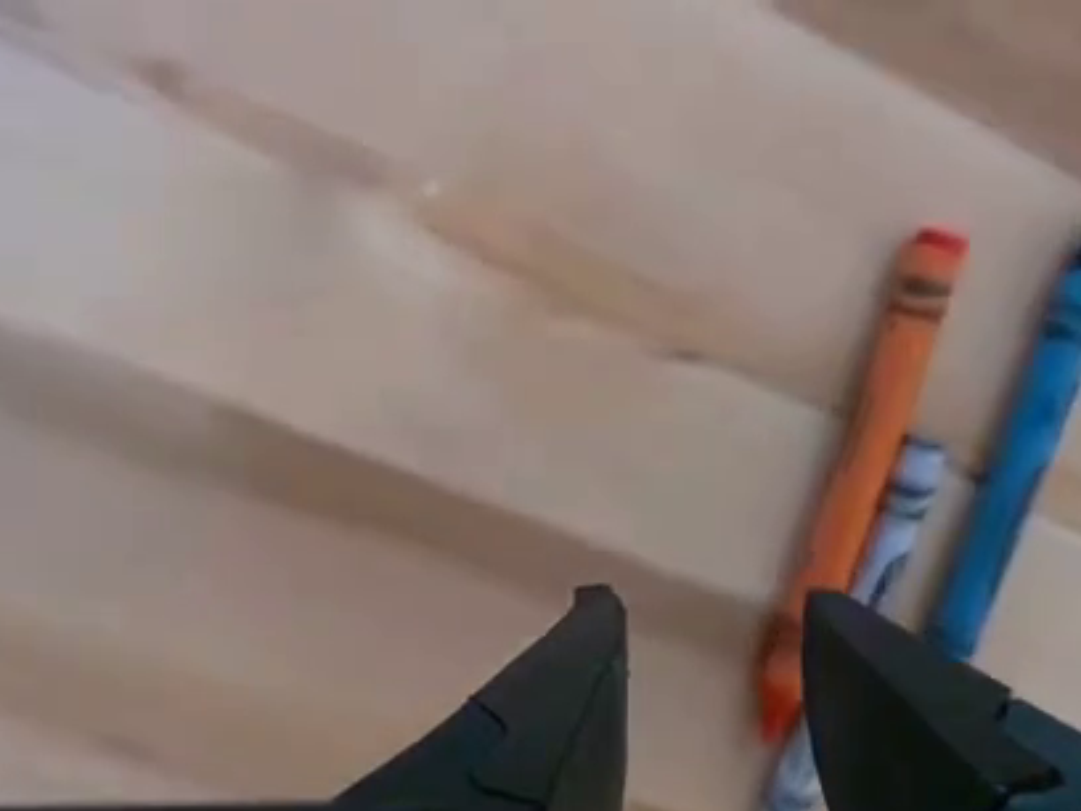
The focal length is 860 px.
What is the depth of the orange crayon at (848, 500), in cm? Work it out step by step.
Actual span ≈ 9.4 cm
Opposite edges: (767, 737), (942, 231)
Span in the image = sqrt((942 - 767)^2 + (737 - 231)^2) = 535 px
Depth = focal length * actual span / span in the image = 860 * 9.4 / 535 = 15.1 cm
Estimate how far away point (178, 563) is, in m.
0.140
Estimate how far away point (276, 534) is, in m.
0.141
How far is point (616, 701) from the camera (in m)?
0.084
